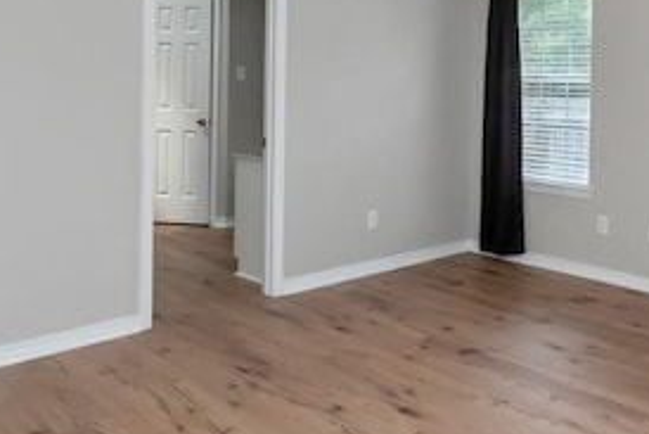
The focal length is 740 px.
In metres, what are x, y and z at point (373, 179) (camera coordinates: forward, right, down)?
(5.21, 0.36, -0.27)

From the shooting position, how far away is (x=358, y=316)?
437cm

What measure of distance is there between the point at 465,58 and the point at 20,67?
308 centimetres

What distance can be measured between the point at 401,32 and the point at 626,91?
1.65m

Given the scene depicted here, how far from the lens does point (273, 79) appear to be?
4.68 meters

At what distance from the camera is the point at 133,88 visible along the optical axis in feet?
13.5

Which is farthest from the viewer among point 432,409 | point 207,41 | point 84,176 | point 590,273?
point 207,41

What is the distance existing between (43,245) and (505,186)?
2968 mm

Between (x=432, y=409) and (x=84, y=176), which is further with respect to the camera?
(x=84, y=176)

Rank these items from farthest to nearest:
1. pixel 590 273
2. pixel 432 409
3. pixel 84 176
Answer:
pixel 590 273
pixel 84 176
pixel 432 409

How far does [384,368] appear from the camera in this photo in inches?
141

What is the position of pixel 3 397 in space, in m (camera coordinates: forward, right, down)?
(3.55, -1.27, 0.72)

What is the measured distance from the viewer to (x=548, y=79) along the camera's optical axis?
5067mm

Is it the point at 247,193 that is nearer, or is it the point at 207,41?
the point at 247,193

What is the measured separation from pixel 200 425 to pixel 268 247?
181 centimetres

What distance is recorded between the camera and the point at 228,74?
694cm

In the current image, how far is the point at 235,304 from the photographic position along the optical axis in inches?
186

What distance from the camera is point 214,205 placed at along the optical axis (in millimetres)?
7155

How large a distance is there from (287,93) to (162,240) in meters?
2.40

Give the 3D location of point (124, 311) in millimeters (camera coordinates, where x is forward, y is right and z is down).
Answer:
(4268, -991, 469)

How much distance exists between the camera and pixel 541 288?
4719mm

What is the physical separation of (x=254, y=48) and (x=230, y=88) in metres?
0.46

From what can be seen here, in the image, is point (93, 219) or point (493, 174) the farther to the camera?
point (493, 174)
